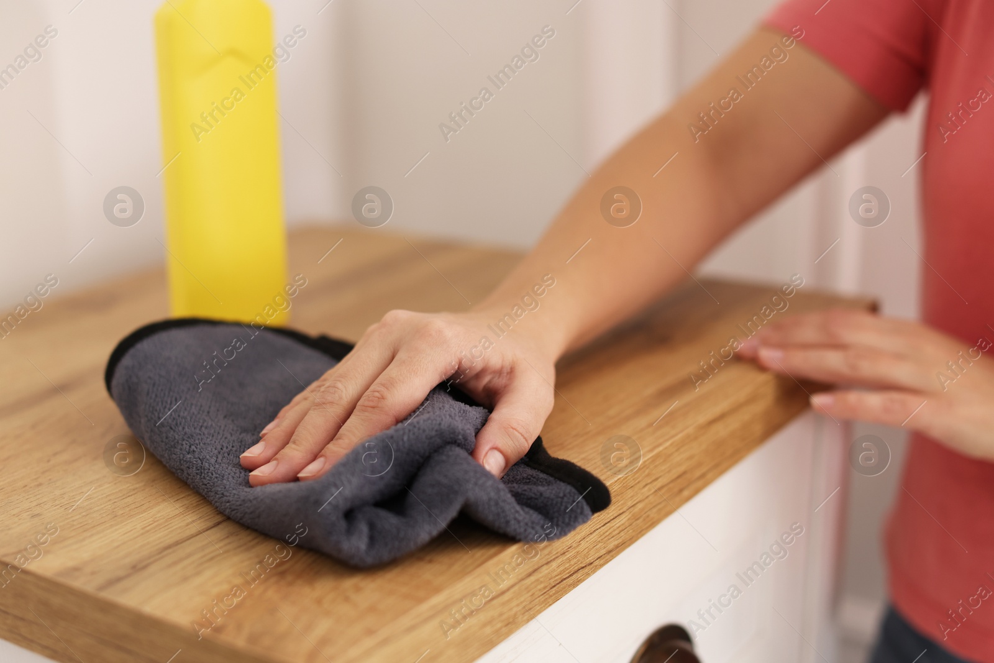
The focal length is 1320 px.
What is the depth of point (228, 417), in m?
0.780
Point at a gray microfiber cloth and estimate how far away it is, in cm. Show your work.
Pixel: (367, 485)
Edge pixels: (104, 378), (586, 521)
Size in the image = √((586 − 104)² + (521 − 378)²) = 503 px
Physical size ≈ 27.0 cm
Distance from the camera = focal length × physical size / size in the image = 1320 × 27.0 / 503 = 70.9 cm
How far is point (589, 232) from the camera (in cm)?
93.2
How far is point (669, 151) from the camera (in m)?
0.983
